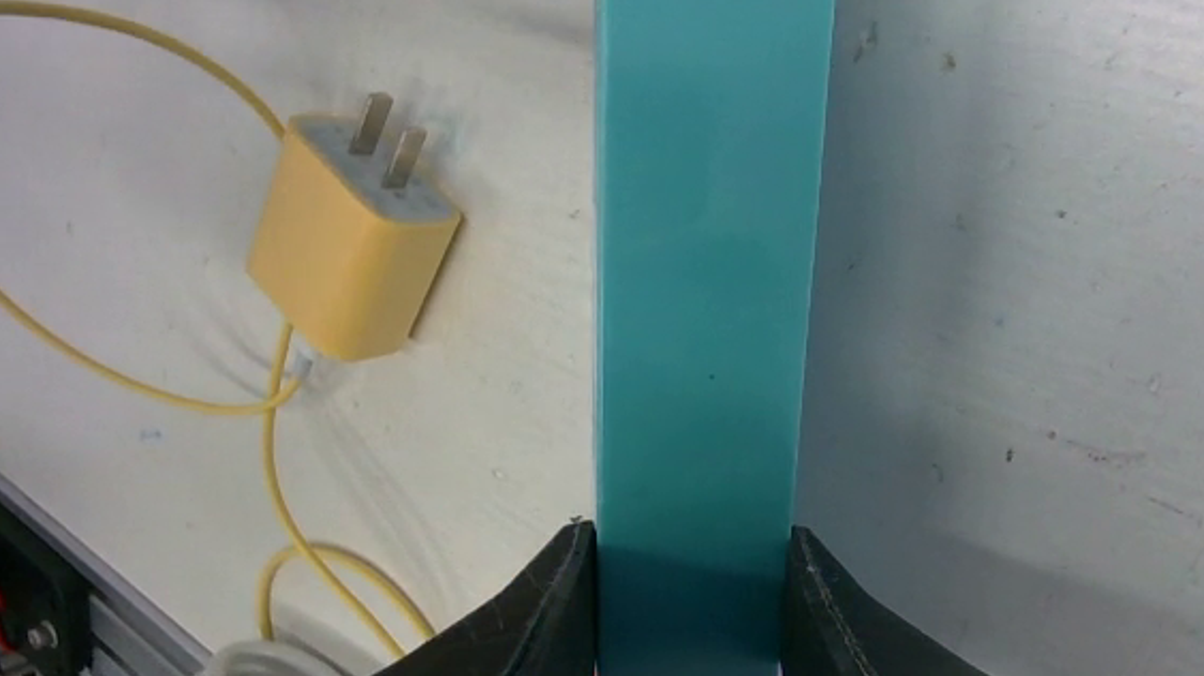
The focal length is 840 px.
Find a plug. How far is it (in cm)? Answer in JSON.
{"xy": [356, 223], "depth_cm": 18.5}
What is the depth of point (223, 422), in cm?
28.3
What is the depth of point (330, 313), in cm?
19.6
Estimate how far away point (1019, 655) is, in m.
0.16
